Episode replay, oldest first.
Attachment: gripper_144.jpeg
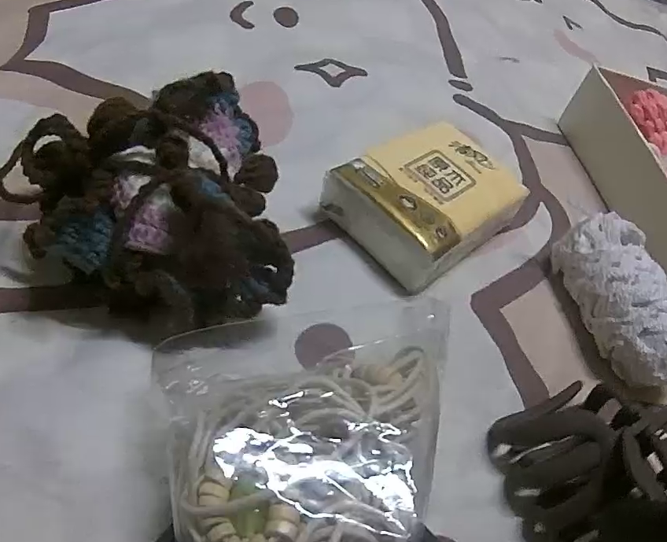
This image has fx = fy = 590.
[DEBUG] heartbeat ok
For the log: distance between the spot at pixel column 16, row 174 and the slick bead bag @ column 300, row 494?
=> 7 inches
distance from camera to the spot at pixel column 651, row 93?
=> 12 inches
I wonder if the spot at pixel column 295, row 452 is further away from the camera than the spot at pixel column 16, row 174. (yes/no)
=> No
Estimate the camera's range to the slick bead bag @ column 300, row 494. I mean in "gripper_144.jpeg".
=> 5 inches
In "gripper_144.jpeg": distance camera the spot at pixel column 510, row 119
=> 13 inches
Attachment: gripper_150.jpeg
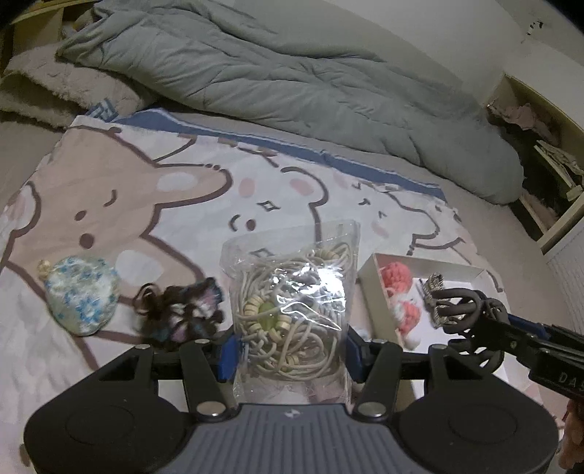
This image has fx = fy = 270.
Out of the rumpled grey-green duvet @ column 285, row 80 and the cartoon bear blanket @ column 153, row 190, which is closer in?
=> The cartoon bear blanket
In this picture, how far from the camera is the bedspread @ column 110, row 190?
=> 13 inches
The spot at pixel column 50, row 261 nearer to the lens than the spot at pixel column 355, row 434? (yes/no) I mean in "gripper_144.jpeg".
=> No
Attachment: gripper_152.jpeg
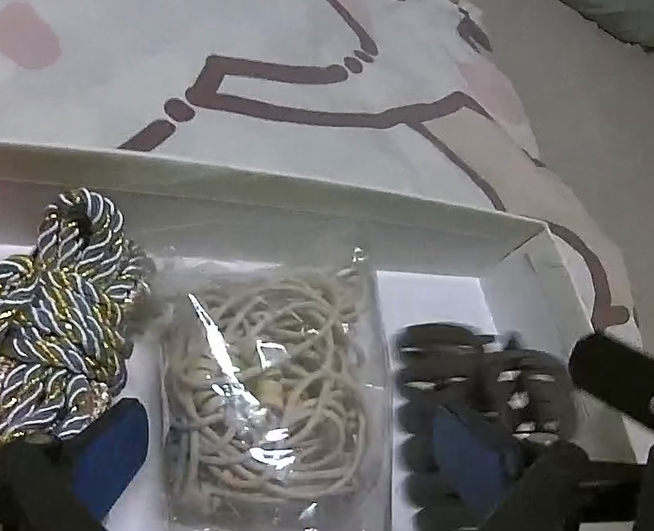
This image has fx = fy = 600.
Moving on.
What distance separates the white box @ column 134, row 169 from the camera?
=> 7 inches
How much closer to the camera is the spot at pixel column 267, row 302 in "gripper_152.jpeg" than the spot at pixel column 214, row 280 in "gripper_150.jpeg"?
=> 4 inches
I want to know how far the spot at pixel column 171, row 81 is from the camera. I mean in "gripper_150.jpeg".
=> 19 inches
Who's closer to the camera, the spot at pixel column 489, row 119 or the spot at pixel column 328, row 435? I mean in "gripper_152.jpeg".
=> The spot at pixel column 328, row 435
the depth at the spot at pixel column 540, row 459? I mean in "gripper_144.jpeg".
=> 7 inches
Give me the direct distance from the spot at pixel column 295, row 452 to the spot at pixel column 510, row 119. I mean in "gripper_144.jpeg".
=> 10 inches
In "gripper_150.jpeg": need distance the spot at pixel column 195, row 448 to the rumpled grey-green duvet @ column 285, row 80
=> 31 inches
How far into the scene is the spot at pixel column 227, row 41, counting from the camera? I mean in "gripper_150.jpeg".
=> 23 inches
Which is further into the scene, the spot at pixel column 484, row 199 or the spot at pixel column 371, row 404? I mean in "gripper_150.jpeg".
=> The spot at pixel column 484, row 199
